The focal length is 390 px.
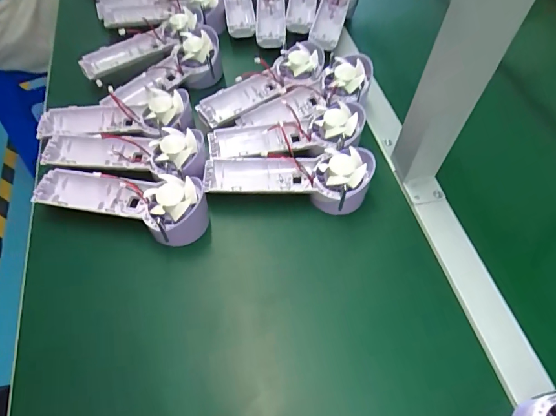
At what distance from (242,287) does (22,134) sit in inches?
44.92

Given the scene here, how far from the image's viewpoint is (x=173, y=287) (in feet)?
1.34

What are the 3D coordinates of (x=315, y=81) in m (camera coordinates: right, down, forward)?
(0.048, -0.160, 0.495)

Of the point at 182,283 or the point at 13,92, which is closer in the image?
the point at 182,283

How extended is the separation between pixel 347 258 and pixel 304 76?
23.3 centimetres

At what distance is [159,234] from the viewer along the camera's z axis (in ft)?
1.22

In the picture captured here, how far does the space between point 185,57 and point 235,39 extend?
96 mm

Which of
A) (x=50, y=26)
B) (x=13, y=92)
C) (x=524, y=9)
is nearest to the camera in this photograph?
(x=524, y=9)

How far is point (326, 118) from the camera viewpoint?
435 mm

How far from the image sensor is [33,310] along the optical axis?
1.241ft

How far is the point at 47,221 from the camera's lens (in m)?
0.38

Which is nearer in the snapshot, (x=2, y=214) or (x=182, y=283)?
(x=182, y=283)

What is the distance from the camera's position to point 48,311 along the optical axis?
38.1cm

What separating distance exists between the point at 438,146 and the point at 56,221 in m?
0.39

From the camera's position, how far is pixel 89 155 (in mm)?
423

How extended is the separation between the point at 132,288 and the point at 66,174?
0.447 feet

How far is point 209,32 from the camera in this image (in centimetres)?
49.0

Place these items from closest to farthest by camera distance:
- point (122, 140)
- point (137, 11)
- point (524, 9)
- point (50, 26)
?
point (524, 9) < point (122, 140) < point (137, 11) < point (50, 26)

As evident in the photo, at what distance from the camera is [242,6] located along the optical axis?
1.946 feet

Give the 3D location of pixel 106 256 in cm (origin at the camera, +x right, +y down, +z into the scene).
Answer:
(-17.1, 4.9, 39.1)

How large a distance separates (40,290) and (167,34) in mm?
355

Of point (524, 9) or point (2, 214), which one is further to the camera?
point (2, 214)

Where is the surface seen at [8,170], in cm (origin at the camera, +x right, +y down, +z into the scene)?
(-88.0, -12.2, 128.0)
